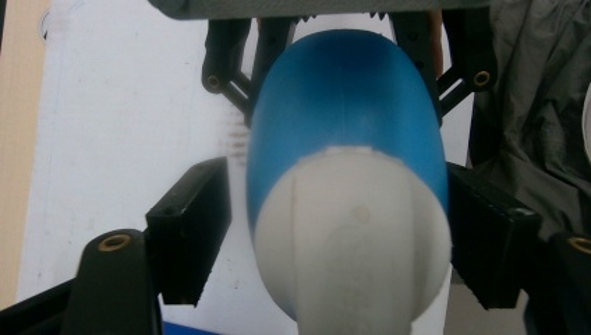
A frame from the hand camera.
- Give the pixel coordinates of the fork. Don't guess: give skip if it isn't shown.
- skip
- Give the pixel coordinates of the cap. Don't guess: give skip if it isn't shown.
- (351, 244)
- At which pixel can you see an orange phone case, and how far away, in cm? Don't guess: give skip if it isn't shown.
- skip
